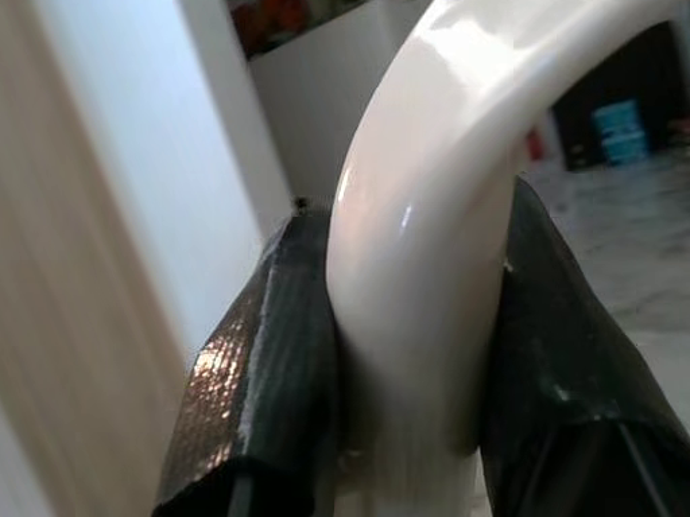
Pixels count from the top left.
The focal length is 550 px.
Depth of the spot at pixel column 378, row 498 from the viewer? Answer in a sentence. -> In camera coordinates, the spot at pixel column 378, row 498 has a depth of 0.076 m.
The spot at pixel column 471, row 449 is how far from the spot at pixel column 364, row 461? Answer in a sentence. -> Between the spot at pixel column 364, row 461 and the spot at pixel column 471, row 449, the distance is 0.014 m.
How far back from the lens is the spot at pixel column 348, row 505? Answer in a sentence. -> Looking through the camera, the spot at pixel column 348, row 505 is about 0.077 m away.
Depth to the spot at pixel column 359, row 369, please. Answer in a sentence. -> The spot at pixel column 359, row 369 appears at a camera distance of 0.068 m.
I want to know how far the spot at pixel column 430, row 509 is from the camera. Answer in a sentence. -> The range from the camera to the spot at pixel column 430, row 509 is 0.077 m.
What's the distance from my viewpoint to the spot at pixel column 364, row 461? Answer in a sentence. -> The distance from the camera to the spot at pixel column 364, row 461 is 0.072 m.
